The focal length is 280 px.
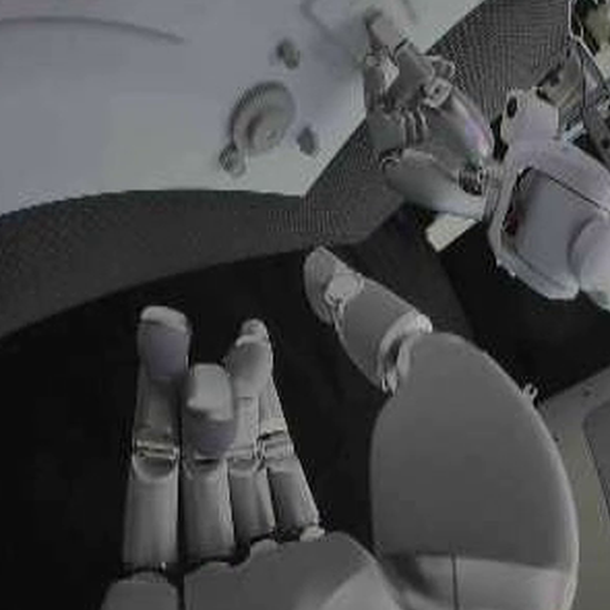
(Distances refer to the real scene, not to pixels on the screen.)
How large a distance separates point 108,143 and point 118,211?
6.4 cm

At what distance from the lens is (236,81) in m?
0.193

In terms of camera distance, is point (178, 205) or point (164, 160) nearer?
point (164, 160)

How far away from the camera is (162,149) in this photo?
0.197 metres

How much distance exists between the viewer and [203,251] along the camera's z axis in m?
0.356

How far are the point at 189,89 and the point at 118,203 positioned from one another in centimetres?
9.6

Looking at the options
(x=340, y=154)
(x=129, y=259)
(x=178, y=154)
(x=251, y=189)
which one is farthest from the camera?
(x=340, y=154)

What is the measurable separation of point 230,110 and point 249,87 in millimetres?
21

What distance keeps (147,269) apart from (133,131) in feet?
0.519

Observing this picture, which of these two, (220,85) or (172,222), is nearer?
(220,85)

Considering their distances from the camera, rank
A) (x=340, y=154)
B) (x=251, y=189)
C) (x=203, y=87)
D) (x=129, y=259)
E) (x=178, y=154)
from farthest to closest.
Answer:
(x=340, y=154) > (x=251, y=189) > (x=129, y=259) > (x=178, y=154) > (x=203, y=87)

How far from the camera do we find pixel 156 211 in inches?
9.72

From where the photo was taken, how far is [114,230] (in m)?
0.222

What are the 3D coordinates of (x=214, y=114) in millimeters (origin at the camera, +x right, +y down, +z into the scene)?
(-73, -124, 205)

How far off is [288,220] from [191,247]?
0.559 feet

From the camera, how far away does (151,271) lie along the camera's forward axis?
306 millimetres

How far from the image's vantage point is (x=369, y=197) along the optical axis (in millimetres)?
583

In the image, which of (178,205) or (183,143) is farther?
(178,205)

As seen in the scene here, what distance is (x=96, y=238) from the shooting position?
0.691 ft

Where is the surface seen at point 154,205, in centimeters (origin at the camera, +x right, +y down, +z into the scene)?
(-14.0, -7.9, 24.0)

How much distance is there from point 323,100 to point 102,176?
0.685ft

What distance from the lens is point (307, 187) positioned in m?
0.398

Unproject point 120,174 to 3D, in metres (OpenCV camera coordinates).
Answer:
(-0.139, -0.085, 0.184)
